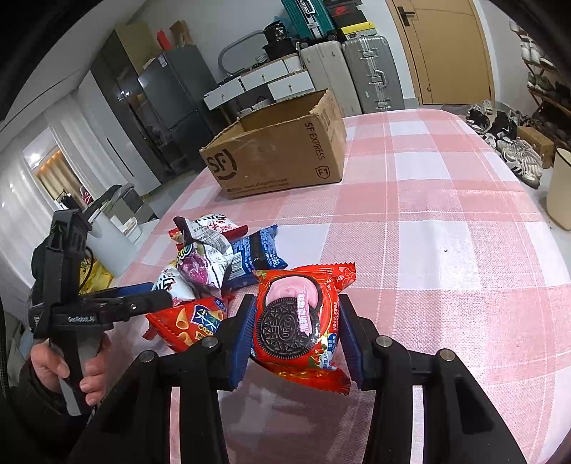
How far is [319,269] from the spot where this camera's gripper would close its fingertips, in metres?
0.028

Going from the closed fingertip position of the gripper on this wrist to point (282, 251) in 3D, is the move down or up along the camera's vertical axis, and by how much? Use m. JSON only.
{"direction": "up", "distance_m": 0.032}

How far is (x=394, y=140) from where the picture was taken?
1.050 feet

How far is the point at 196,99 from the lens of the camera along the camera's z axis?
1.648 meters

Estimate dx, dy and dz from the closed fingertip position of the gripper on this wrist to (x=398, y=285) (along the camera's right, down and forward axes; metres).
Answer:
(0.083, -0.005, 0.034)

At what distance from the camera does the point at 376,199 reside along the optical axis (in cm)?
23.9

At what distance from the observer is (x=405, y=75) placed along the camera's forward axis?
1.487m

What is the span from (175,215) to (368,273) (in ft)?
1.493

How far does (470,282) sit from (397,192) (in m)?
0.139

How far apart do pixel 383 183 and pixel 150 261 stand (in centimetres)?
43.0

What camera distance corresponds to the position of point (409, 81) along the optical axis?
1519 millimetres

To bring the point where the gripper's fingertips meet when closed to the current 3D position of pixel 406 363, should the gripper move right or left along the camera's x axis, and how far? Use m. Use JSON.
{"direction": "right", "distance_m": 0.038}

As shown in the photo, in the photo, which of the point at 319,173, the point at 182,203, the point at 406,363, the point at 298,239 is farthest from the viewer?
the point at 182,203

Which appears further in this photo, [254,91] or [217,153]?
[254,91]

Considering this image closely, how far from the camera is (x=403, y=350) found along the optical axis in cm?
6.9

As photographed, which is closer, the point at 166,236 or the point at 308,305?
the point at 308,305

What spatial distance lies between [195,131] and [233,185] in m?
2.146

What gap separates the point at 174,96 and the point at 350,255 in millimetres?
2430

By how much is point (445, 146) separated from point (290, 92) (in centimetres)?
169.9

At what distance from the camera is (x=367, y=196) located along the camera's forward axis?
0.817ft

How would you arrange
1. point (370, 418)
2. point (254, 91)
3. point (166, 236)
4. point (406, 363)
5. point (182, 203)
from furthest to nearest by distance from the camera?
point (254, 91)
point (182, 203)
point (166, 236)
point (370, 418)
point (406, 363)

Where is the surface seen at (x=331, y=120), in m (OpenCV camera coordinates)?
(0.052, -0.183, 0.276)

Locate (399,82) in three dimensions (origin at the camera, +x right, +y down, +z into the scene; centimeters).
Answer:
(81.5, -128.6, 120.6)

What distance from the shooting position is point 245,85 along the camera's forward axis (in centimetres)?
148.6

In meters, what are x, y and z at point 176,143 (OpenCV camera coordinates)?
(-1.372, -1.198, 2.063)

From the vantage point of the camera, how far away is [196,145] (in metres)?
2.042

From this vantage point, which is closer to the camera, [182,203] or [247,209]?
[247,209]
